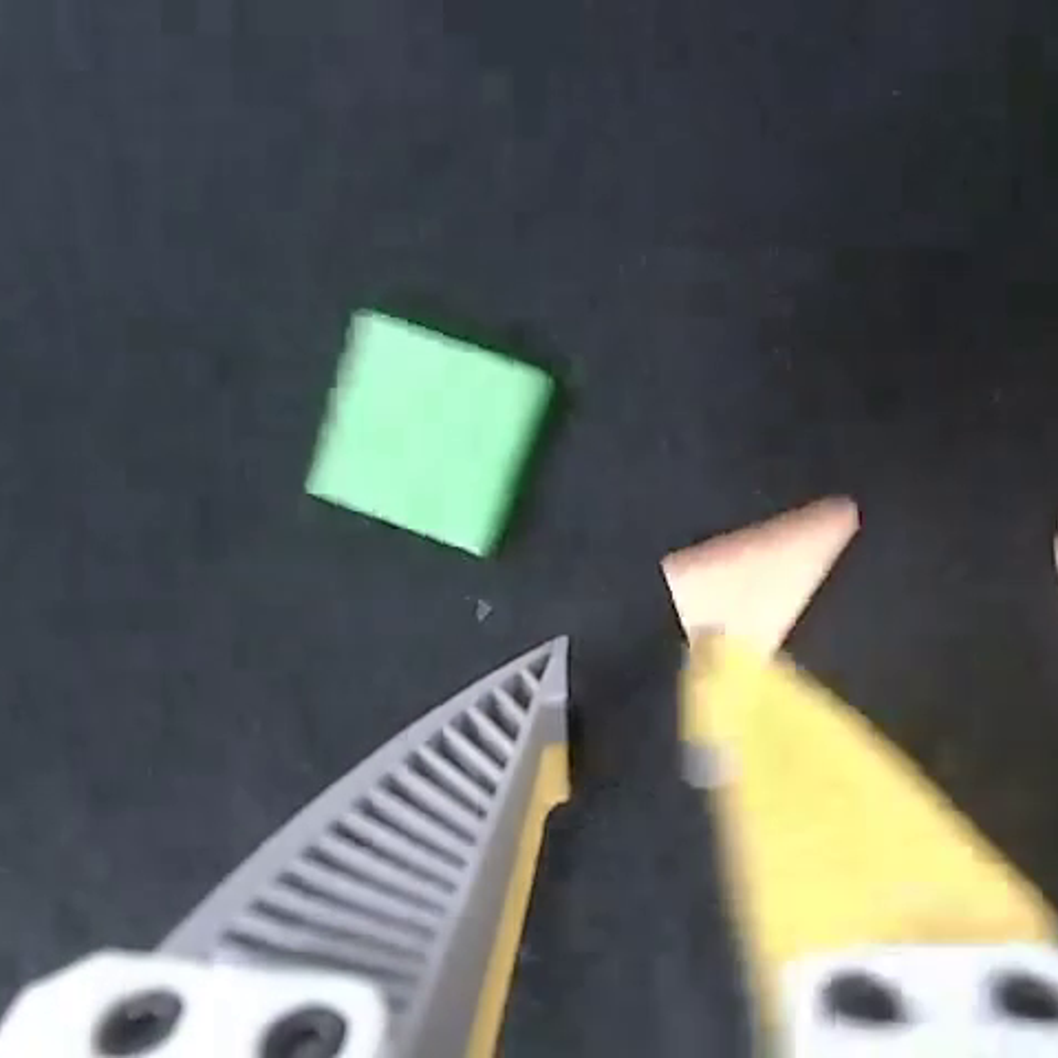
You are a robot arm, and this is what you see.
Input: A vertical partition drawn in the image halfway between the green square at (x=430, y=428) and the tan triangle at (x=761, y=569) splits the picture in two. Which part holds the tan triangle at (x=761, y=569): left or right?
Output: right
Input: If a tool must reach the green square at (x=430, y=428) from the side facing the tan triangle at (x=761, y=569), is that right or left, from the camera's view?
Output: right
